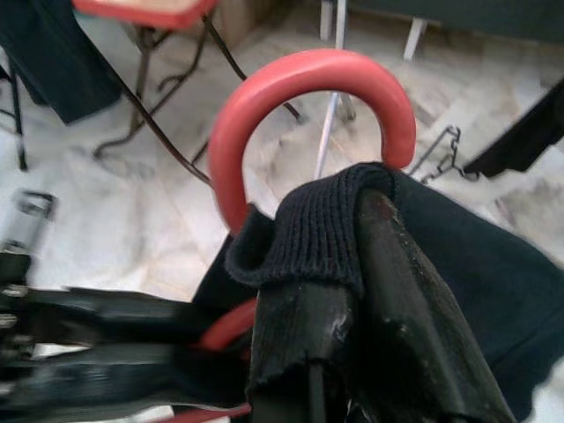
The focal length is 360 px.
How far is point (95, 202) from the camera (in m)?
1.122
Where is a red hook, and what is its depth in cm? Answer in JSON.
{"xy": [326, 70], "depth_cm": 7.8}
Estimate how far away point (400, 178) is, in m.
0.095
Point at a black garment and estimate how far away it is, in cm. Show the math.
Pixel: (59, 66)
Endpoints: (18, 72), (85, 35)
Size in pixels = sqrt((85 - 18)^2 + (72 - 35)^2) = 77 px
Actual size: about 11.2 cm
Depth = focal length * actual size / size in pixels = 360 * 11.2 / 77 = 52.4 cm
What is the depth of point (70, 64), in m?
0.506
